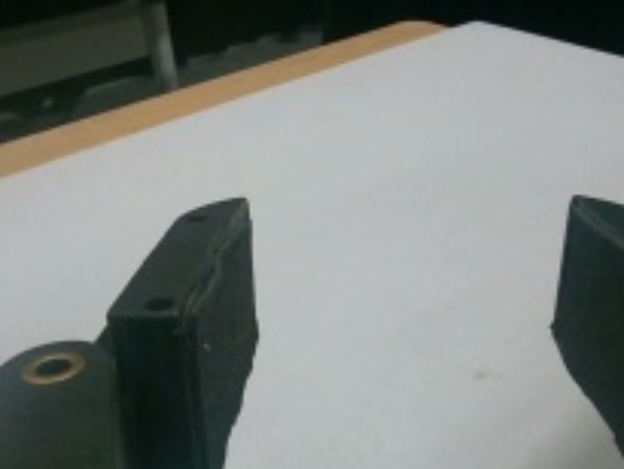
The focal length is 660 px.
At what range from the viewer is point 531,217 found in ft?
1.171

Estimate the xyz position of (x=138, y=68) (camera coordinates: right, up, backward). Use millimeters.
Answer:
(-490, 470, -1969)

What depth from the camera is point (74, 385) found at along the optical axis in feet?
0.238

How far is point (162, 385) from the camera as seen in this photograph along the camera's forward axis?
3.09 inches

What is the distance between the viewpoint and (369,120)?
47.6cm

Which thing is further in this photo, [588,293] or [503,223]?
[503,223]

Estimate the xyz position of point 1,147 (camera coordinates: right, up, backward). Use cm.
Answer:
(-20.5, 5.7, -46.2)

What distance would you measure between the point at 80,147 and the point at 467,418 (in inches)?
13.06

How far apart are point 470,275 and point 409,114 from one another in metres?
0.199

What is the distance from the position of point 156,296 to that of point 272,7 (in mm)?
2403

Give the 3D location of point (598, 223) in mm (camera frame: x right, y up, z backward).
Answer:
(42, 2, -95)

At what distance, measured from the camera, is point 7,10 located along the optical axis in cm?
184.0

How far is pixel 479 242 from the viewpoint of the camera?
0.337 meters

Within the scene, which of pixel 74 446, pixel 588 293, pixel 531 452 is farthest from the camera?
pixel 531 452

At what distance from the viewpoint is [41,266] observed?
33.4 centimetres

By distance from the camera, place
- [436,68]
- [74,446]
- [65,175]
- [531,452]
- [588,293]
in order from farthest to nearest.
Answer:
[436,68] → [65,175] → [531,452] → [588,293] → [74,446]

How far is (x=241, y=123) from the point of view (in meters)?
0.475

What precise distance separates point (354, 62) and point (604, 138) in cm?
23.0

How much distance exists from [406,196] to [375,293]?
9.5 cm

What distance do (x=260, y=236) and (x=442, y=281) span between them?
100 millimetres

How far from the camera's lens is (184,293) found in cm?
8.1

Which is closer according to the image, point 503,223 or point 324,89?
point 503,223

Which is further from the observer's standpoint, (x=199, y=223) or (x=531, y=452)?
(x=531, y=452)
